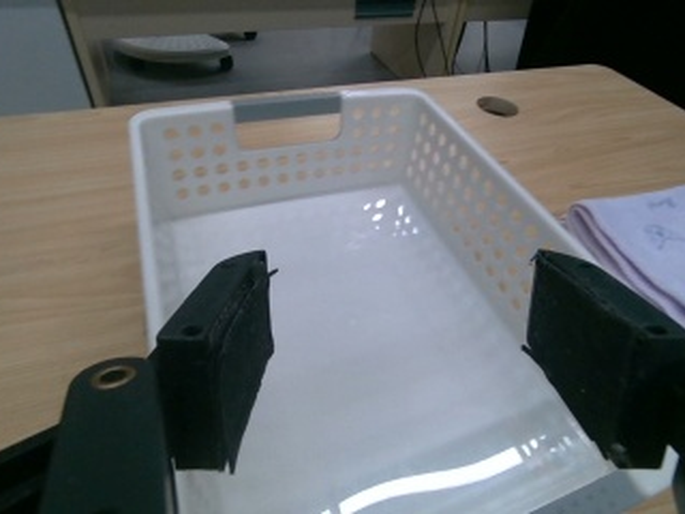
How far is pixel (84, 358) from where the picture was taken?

25.7 cm

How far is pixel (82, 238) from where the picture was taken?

32.3 cm

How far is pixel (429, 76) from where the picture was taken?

176.1 cm

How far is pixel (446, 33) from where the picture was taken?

157.7 cm

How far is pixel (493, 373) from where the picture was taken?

26.8 cm

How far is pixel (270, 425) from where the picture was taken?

23.6 cm

